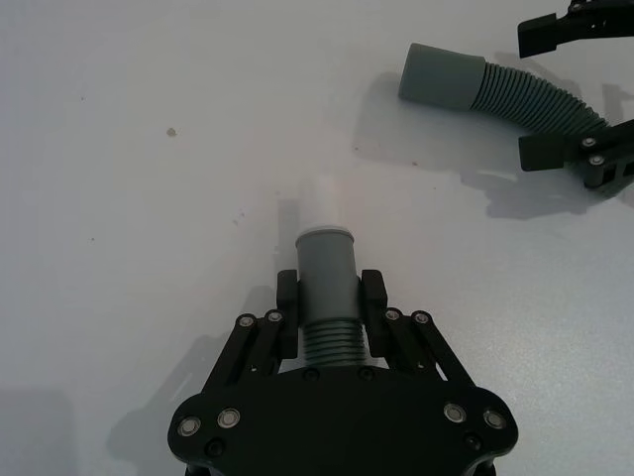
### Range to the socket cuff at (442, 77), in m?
0.199 meters

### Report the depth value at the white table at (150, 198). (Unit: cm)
19.0 centimeters

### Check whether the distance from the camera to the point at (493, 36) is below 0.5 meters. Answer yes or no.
yes

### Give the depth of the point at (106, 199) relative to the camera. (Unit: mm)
188 millimeters

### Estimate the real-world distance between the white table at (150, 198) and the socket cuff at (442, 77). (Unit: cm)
15.9 centimeters

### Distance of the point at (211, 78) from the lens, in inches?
8.7 inches

